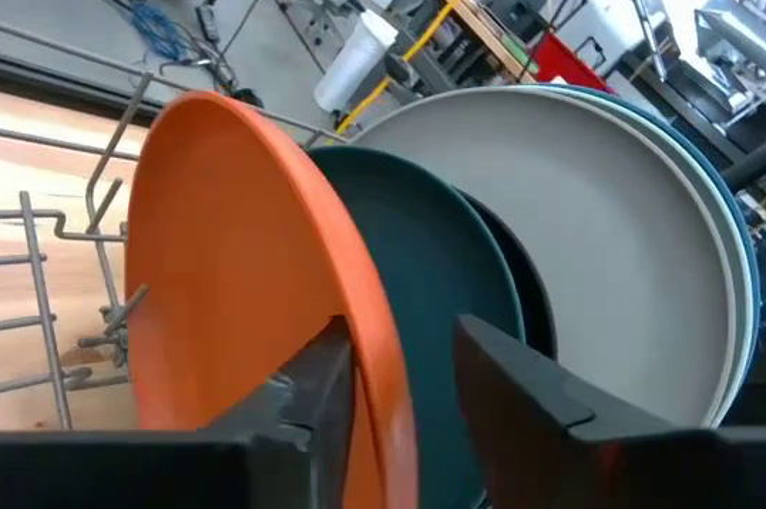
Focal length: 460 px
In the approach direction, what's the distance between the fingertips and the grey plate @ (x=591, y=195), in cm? About 13.9 cm
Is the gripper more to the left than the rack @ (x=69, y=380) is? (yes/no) No
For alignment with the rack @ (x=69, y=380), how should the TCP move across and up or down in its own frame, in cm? 15.7 cm to the left and 8.2 cm down
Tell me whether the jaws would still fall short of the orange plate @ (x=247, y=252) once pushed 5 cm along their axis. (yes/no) Yes
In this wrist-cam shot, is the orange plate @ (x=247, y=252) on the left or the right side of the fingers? Left
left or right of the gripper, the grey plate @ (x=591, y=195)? Right
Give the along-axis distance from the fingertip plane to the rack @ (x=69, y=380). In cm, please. About 9.9 cm
